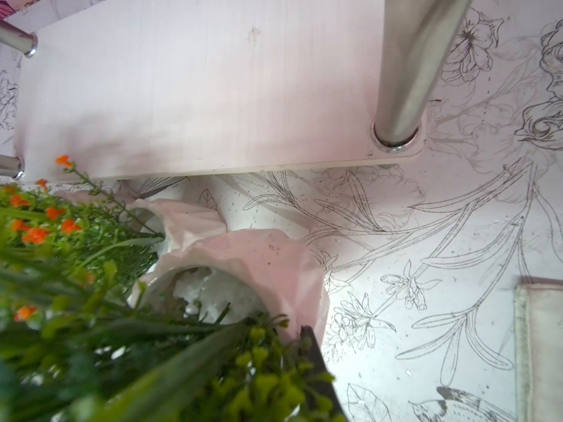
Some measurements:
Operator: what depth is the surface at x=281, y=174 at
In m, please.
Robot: 0.257m.
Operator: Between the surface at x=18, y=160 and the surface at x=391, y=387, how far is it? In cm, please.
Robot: 50.4cm.
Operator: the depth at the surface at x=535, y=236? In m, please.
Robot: 0.176m.
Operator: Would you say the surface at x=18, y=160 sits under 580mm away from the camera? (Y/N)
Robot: Y.
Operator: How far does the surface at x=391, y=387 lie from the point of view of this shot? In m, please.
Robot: 0.206m.
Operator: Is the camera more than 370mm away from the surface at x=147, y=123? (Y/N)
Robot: N.
